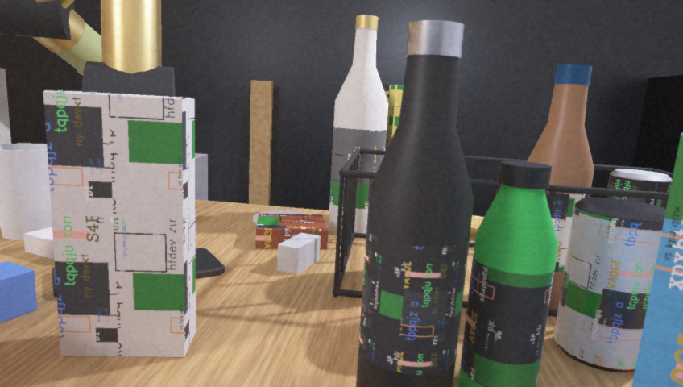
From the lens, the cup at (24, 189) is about 0.555 meters away.
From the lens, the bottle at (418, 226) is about 0.248 meters away.
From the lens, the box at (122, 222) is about 0.317 meters away.
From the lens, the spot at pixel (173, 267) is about 0.326 meters away.
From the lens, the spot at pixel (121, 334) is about 0.332 meters away.
